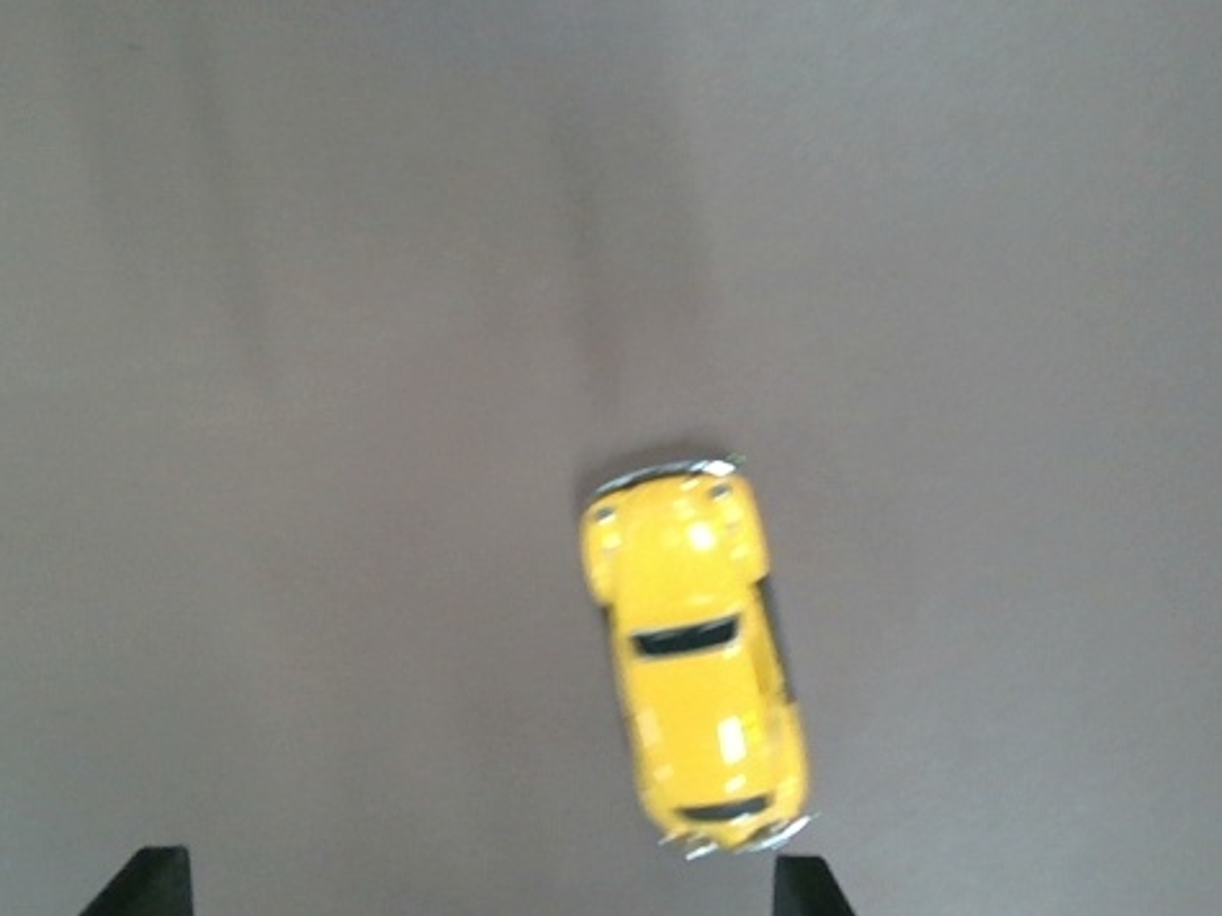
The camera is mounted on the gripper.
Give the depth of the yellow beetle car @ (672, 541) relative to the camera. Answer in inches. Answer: Close to 10.0 inches.
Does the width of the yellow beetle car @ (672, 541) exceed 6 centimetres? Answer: no
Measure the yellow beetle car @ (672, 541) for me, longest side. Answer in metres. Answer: That's around 0.106 metres.
